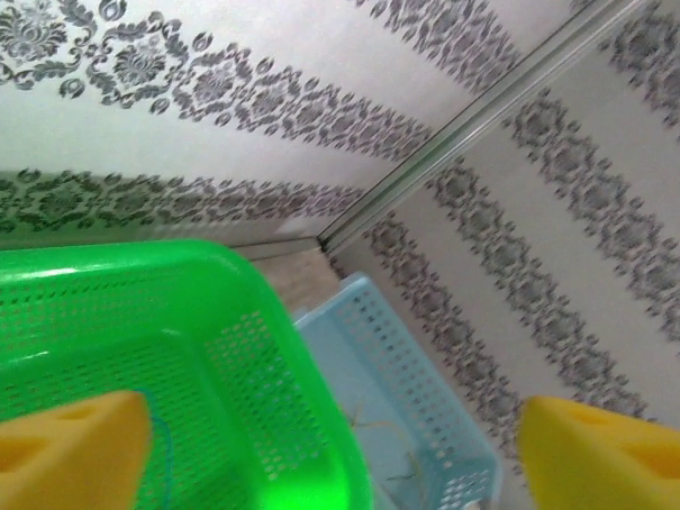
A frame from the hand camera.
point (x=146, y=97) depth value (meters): 0.284
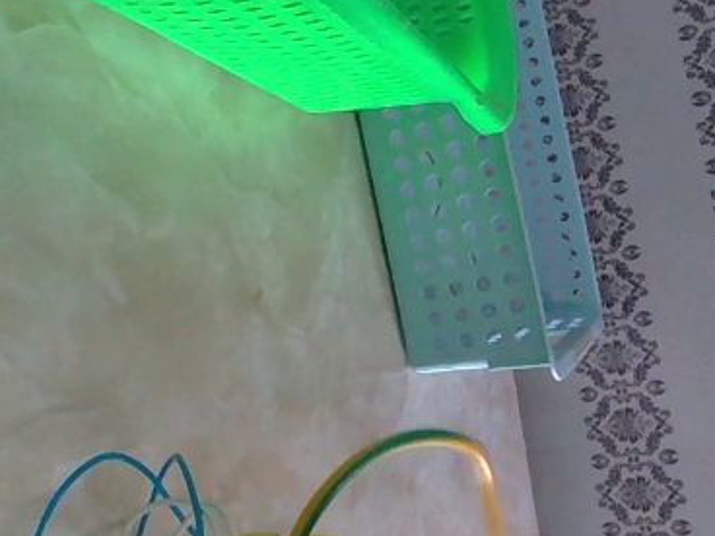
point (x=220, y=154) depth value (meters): 0.316
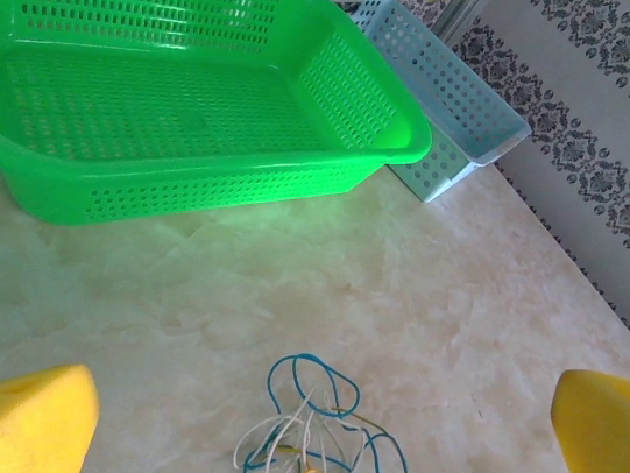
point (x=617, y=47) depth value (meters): 0.599
